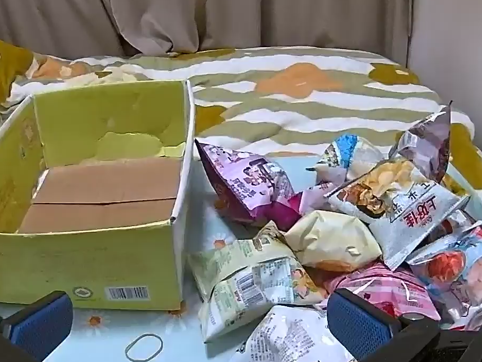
1. Between saying the light blue daisy cloth at column 101, row 345 is on the photo's right and saying it is on the photo's left, which is the mistake, the second or the first?
the first
2. Is the strip of image to the left of the empty yellow-green cardboard box at column 79, row 239 wider than the strip to its right?
no
